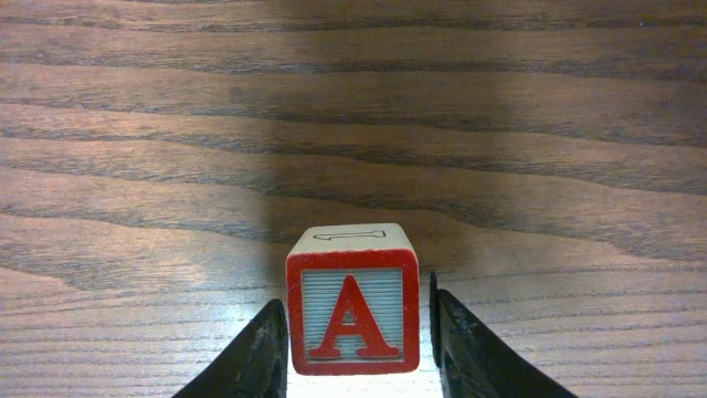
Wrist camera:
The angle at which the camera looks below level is 84°.
